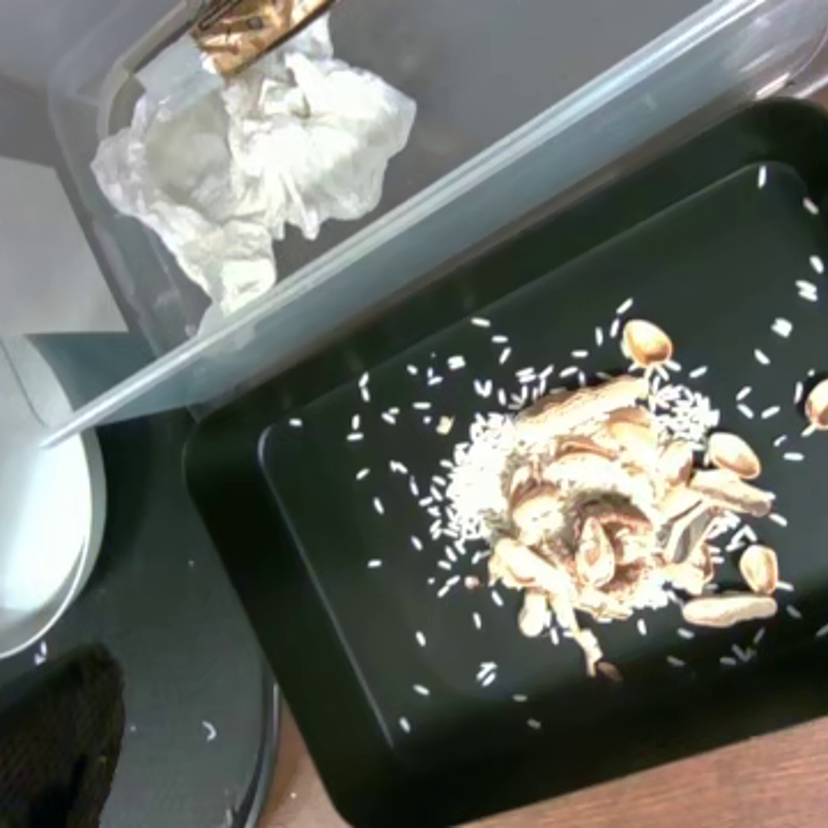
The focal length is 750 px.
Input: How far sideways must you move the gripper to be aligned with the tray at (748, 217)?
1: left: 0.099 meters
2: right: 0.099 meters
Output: 2
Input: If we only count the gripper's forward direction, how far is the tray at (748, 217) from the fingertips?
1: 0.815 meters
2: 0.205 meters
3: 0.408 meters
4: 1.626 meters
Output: 2
